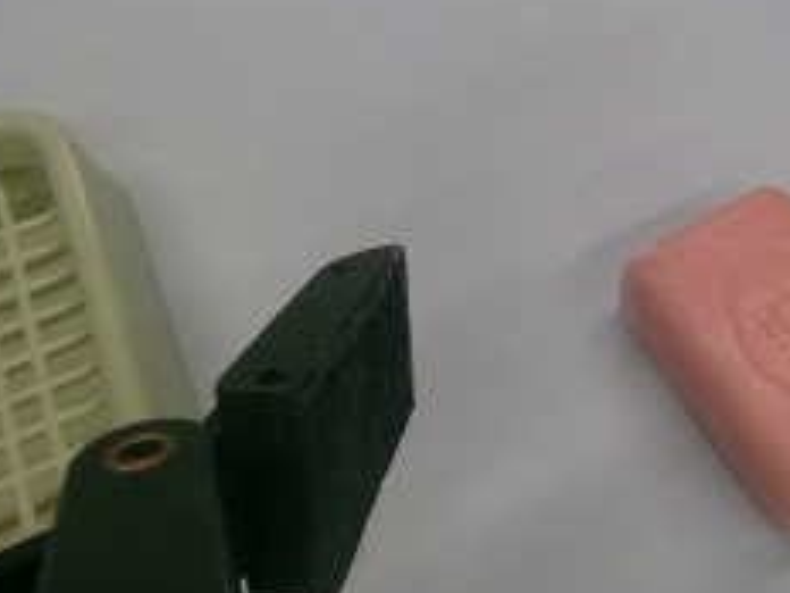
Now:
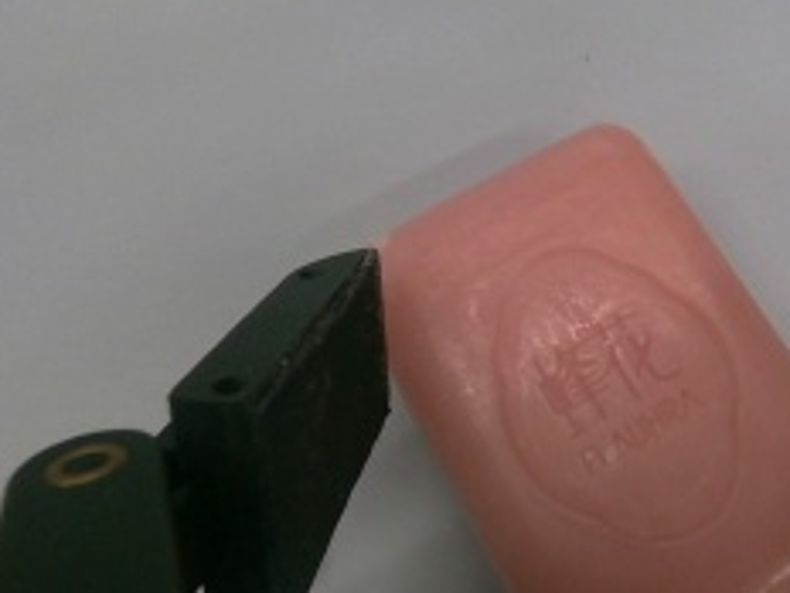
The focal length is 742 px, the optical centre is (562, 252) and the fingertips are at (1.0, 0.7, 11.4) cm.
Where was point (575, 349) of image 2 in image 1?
[775, 304]
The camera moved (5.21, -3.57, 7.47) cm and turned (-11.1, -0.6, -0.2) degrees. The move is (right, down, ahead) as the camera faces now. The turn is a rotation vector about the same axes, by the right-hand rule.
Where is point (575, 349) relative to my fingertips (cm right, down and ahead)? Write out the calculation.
In image 1: (775, 304)
Lens distortion: small
Without the rotation = (775, 304) rotated by (11.1, 0.6, 0.2) degrees = (785, 160)
Parallax in x = 785 − 575 = 210 px
Pixels from centre = 785 − 562 = 223 px
Depth = (focal length × move right − pixels from centre × move ahead) / parallax = (742 × 5.21 − 223 × 7.47) / 210 = (3865.82 − 1665.81) / 210 = 2200.01 / 210 = 10.5 cm
Right of the camera = (x − centre x) × depth / focal length = (575 − 562) × 10.5 / 742 = 0.2 cm
Down from the camera = (y − centre y) × depth / focal length = (349 − 252) × 10.5 / 742 = 1.4 cm
Offset = (right, down, depth) − fingertips = (0.2, 1.4, 10.5) − (1.0, 0.7, 11.4) = (-0.8, 0.7, -0.9) cm
If I closed now, would that point be between the fingertips? yes
